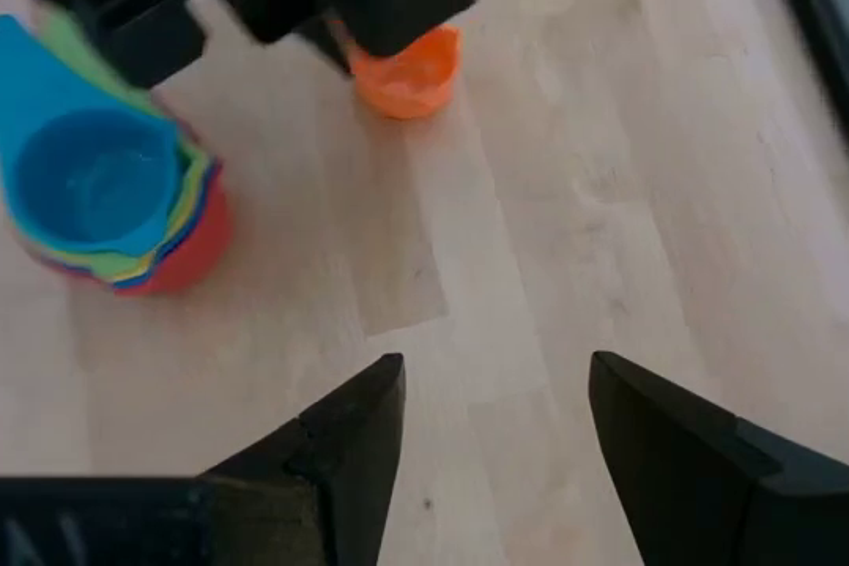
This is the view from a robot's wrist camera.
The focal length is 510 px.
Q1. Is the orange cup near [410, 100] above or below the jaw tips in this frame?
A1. Above

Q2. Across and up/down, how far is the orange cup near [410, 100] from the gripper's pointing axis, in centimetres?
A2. Left 3.0 centimetres / up 5.2 centimetres

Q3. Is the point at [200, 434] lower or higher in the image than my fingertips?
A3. Lower

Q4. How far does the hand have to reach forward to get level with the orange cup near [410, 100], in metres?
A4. 0.197 metres

